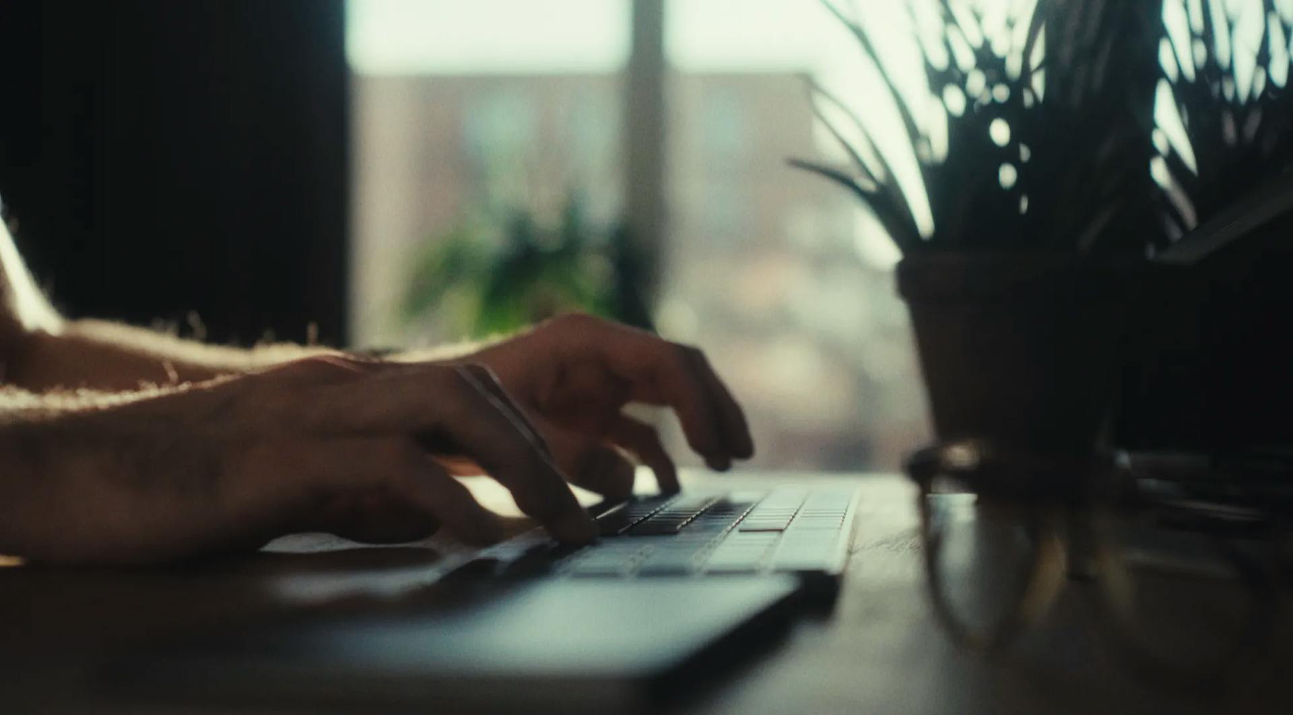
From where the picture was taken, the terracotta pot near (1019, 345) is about 841 millimetres away.
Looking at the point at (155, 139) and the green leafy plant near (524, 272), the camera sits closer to the point at (155, 139).
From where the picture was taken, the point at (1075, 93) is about 877 millimetres away.
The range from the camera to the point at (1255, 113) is 869 millimetres.
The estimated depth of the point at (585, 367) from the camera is 931 millimetres.
